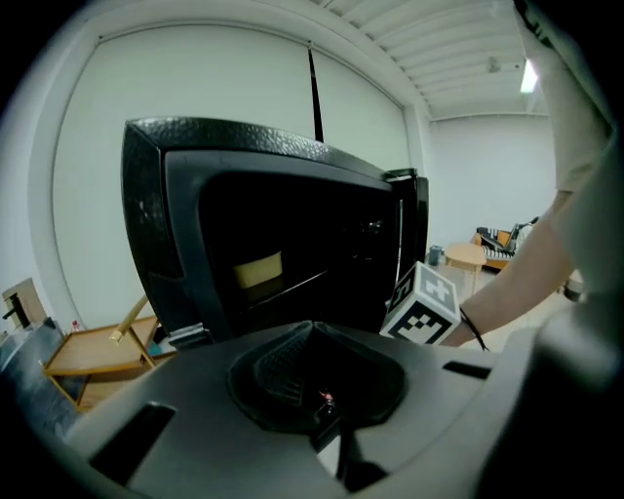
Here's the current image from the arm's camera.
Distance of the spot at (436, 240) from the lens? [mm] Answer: 2432 mm
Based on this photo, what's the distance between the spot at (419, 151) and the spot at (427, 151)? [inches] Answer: 13.2 in
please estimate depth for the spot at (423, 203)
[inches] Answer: 10.1 in
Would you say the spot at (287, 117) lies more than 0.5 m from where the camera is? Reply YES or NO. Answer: YES
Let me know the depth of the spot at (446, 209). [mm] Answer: 2194 mm
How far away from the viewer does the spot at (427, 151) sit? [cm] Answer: 176.7 cm
